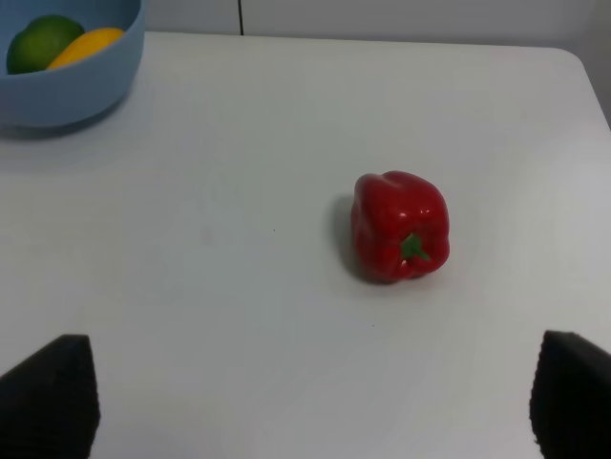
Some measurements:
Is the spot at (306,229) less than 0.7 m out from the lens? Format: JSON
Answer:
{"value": true}
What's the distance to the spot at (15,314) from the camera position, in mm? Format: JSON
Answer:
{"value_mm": 437}
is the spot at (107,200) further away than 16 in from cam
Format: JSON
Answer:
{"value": true}
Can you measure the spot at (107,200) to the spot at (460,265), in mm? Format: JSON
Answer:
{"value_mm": 308}
